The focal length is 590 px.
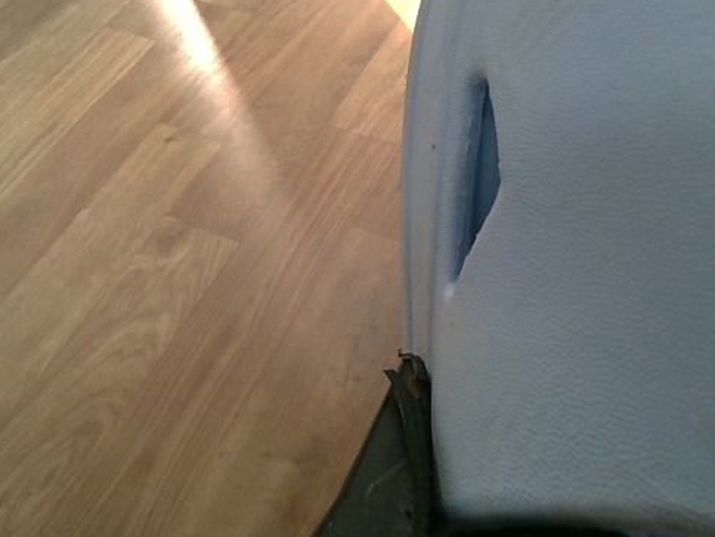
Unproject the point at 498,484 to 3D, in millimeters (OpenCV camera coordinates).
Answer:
(15, 23, 63)

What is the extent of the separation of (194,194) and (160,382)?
0.232 m

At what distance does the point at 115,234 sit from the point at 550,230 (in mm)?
704

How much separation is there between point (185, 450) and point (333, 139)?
0.386 m

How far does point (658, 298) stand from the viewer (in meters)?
0.059

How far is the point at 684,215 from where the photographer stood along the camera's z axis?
0.059 m

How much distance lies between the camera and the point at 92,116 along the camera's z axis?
815 millimetres

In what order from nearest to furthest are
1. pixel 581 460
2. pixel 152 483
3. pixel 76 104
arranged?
pixel 581 460 → pixel 152 483 → pixel 76 104

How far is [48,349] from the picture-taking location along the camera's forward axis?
0.634 meters

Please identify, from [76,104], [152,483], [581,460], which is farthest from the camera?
[76,104]

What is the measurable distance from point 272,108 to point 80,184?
26.0 cm

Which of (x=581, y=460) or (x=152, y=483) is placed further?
(x=152, y=483)

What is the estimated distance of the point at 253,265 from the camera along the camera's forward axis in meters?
0.645

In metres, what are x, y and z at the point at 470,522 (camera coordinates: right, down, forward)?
(0.013, 0.029, 0.068)

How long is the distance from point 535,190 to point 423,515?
38 mm

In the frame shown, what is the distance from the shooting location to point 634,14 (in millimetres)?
65

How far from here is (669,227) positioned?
0.196 ft

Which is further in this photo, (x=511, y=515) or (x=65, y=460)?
(x=65, y=460)

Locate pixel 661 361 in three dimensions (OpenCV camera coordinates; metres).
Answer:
(0.031, 0.009, 0.059)

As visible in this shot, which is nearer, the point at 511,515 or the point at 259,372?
the point at 511,515

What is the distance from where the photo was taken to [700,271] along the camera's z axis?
0.058 meters

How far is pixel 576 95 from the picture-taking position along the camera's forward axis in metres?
0.066

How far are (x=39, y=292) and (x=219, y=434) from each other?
28.7 centimetres
